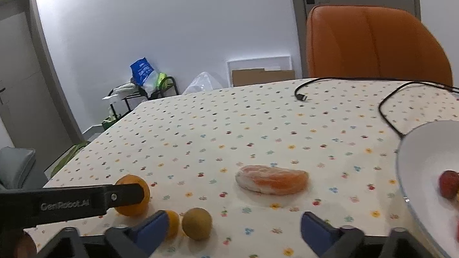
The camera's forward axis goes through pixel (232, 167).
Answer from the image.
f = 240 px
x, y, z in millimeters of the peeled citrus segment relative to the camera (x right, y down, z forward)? (34, 21, 210)
